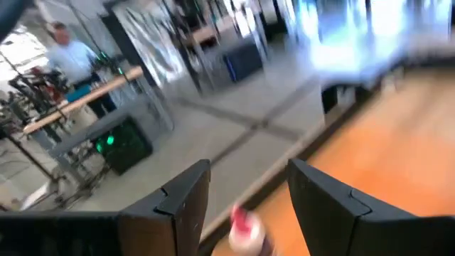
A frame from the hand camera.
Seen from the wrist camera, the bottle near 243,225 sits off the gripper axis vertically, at 8.7 centimeters down.
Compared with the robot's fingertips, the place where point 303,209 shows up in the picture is lower.
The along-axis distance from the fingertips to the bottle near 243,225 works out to 5.8 centimeters.
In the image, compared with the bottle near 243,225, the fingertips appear higher.
